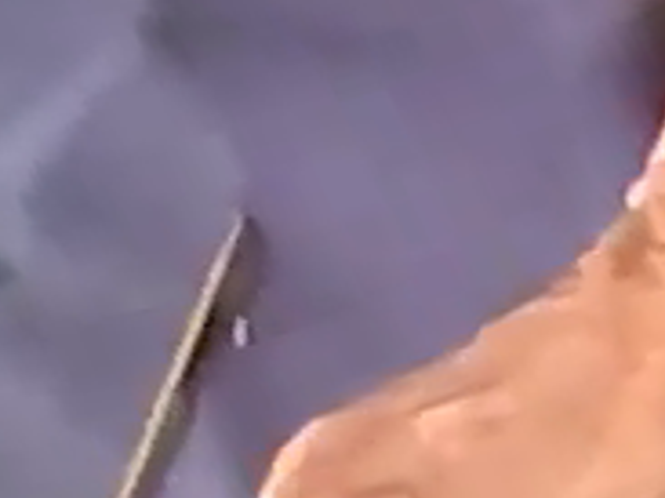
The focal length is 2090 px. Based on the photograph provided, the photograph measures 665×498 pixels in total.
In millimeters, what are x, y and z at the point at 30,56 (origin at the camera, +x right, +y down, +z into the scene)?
(-46, -29, 325)

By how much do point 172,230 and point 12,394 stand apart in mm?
34

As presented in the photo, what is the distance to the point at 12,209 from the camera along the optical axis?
31.5cm

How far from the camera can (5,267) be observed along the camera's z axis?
31.3 centimetres

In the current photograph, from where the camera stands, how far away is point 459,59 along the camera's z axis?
1.076 ft

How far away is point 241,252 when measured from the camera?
0.313 meters

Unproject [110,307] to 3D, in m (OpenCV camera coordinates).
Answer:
(-0.032, 0.009, 0.310)

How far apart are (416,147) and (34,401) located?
0.227 ft

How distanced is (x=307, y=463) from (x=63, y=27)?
0.127 meters

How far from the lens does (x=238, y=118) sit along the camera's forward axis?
320 mm

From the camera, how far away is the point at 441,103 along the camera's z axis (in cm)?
32.4

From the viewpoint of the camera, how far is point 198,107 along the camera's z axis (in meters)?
0.319

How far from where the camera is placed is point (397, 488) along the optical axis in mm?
203

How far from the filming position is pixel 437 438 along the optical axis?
206 mm

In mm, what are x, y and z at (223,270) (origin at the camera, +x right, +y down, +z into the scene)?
(-16, 3, 311)
